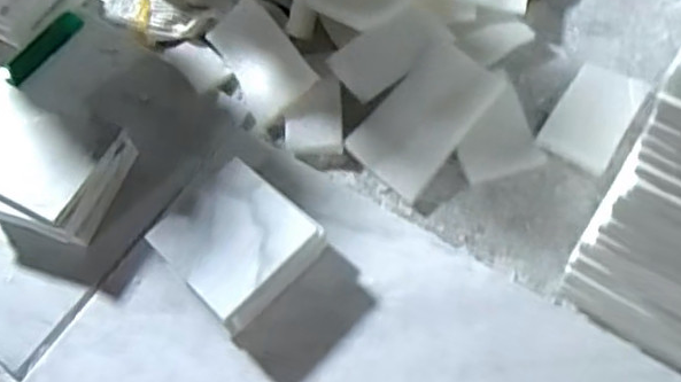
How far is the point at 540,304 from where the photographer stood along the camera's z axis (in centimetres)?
61.1

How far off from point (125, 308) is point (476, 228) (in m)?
0.303

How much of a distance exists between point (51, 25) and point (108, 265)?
0.279 meters

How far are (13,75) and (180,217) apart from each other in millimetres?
287

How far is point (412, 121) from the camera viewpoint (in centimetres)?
68.2

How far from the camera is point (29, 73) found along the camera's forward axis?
0.753m

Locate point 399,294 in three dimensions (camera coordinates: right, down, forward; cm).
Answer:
(4.6, 8.1, 61.4)

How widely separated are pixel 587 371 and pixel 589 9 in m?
0.364

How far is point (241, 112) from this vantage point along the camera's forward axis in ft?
2.335

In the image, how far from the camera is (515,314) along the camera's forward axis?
60.3 centimetres

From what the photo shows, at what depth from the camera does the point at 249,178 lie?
62.0 centimetres

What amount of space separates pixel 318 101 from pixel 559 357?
302 millimetres

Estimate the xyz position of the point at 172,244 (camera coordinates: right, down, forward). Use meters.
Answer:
(-0.137, 0.042, 0.607)

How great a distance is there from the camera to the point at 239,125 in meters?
0.707

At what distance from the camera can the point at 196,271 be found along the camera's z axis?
23.29 inches

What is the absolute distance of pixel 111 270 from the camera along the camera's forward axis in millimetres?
650

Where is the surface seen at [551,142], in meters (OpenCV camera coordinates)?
(0.190, -0.046, 0.680)

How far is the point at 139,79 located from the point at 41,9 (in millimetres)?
129
